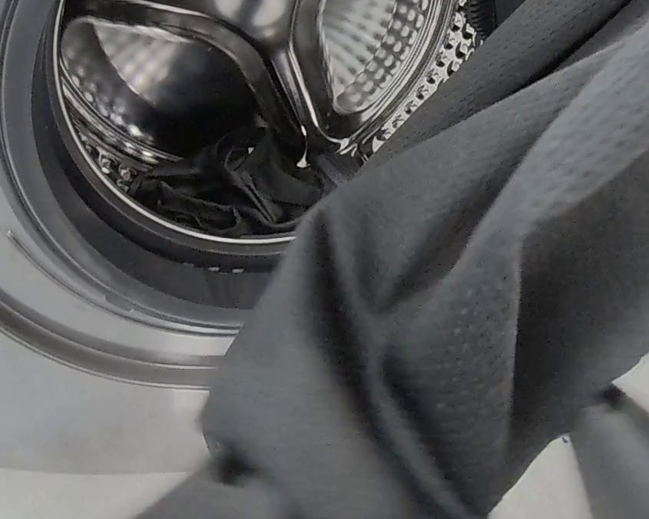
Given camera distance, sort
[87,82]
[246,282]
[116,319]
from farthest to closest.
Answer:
[87,82] > [246,282] > [116,319]

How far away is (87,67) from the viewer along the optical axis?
1.320 ft

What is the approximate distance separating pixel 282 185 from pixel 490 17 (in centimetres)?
25.9

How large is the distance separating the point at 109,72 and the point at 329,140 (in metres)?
0.30

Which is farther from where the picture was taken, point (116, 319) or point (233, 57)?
point (233, 57)

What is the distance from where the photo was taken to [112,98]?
433mm

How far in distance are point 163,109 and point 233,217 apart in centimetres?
21.9

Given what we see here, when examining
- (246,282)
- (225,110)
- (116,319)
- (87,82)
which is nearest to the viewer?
(116,319)

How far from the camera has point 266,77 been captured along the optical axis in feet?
1.53

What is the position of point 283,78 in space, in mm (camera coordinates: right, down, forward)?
(-59, -220, 474)

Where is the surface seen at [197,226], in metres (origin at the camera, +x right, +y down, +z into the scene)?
(-0.109, -0.025, 0.353)

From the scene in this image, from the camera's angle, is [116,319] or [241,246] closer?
[116,319]

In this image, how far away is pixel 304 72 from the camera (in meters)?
0.47

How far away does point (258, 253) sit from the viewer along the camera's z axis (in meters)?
0.35

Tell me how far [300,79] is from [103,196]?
0.30 m

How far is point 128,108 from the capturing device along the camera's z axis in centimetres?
45.1

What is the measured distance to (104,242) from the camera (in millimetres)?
244

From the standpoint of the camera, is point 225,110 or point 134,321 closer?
point 134,321

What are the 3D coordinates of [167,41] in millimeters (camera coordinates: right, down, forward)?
(-190, -229, 408)

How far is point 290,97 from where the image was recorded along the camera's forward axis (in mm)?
497

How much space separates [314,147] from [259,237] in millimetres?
249

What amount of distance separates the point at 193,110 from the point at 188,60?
6.8 centimetres

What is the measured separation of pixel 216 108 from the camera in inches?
19.26
